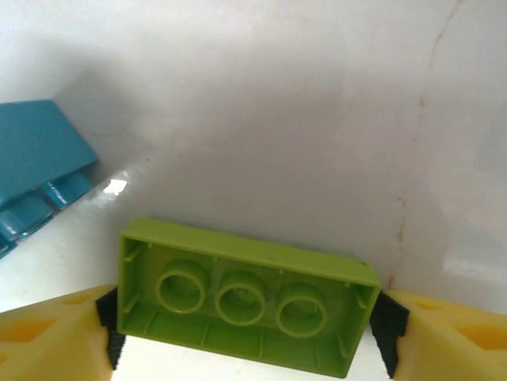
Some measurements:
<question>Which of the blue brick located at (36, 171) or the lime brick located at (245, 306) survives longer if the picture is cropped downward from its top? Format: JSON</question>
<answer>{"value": "the lime brick"}</answer>
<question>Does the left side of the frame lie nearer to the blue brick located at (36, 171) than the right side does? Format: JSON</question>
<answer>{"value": "yes"}</answer>
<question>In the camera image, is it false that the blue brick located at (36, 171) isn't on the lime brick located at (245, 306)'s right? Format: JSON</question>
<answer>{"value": "no"}</answer>
